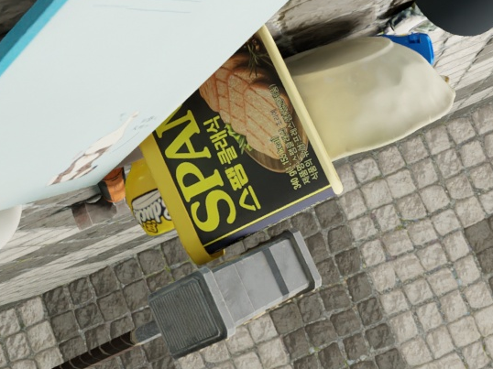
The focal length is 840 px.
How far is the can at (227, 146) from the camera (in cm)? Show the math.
Opposite edges: (254, 34), (336, 196)
Actual span ~ 12.3 cm
Apparent span = sqrt((336 - 254)**2 + (196 - 34)**2) = 182 px
Distance = focal length * actual span / apparent span = 840 * 12.3 / 182 = 56.8 cm
